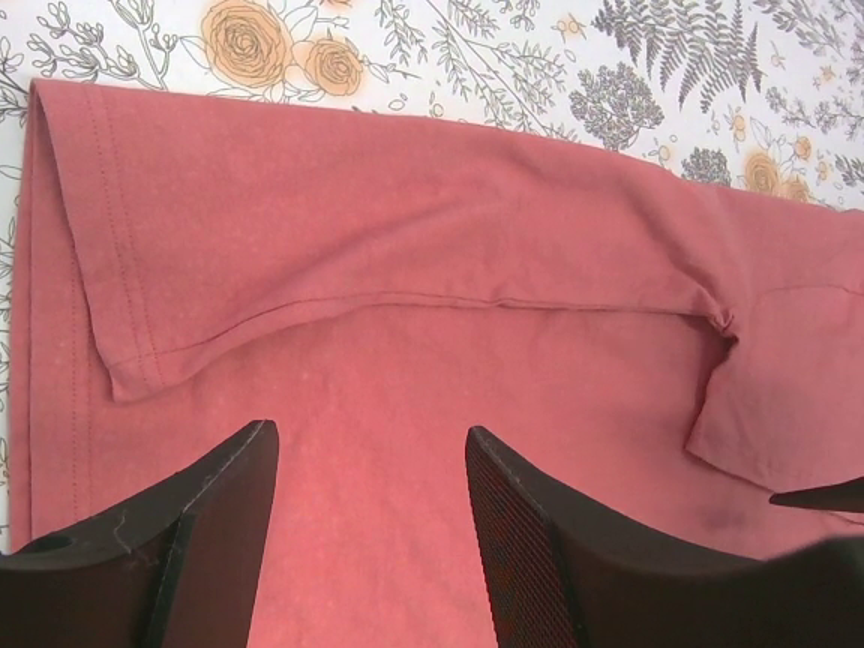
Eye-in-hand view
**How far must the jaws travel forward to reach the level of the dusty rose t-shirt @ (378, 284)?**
0.12 metres

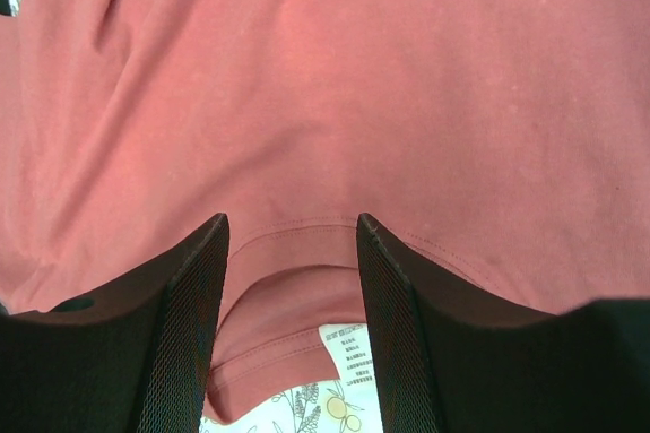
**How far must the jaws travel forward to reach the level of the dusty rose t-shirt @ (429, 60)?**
0.09 metres

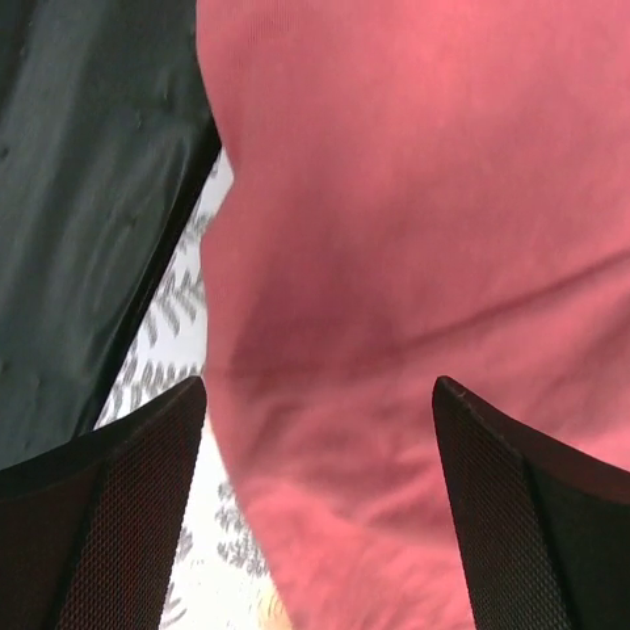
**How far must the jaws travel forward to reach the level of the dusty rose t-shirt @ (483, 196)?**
0.05 metres

